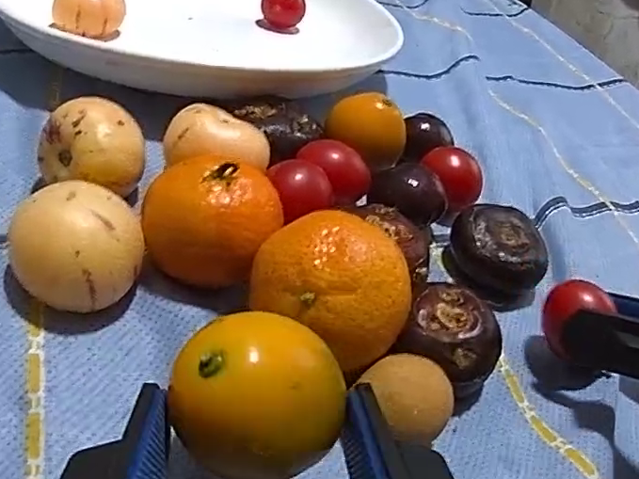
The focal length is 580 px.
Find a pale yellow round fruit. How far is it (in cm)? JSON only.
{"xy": [71, 239], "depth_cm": 15.8}
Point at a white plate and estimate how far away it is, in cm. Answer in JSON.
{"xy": [192, 36], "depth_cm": 33.4}
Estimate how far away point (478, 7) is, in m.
0.576
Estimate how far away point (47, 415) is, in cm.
14.4
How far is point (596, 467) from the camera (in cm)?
15.7
